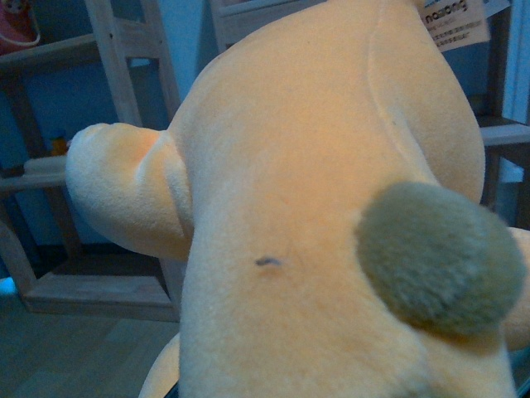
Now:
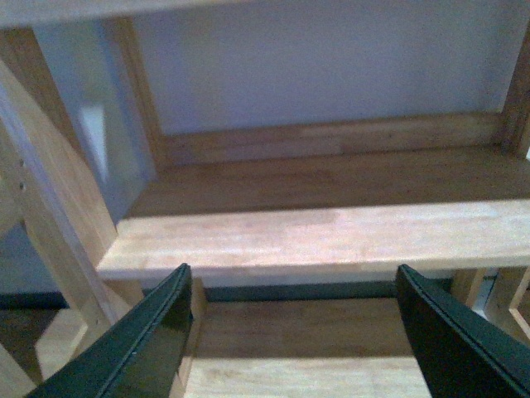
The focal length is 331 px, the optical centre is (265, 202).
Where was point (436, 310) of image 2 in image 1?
on the gripper
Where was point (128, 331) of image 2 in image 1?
on the gripper
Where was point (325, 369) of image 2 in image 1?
out of view
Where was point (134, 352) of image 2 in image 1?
on the gripper
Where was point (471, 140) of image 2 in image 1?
out of view
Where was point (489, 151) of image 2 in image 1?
out of view
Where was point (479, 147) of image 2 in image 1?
out of view
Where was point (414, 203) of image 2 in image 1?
out of view
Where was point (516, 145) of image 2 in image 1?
out of view
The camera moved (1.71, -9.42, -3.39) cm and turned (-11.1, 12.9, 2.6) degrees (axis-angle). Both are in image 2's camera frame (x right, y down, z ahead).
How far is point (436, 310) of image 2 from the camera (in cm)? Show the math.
Same point in image 1: it moves with the camera, so can't triangulate
Depth by eye ≈ 8.0 cm
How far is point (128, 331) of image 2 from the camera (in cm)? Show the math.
Same point in image 1: it moves with the camera, so can't triangulate
Depth by eye ≈ 7.2 cm
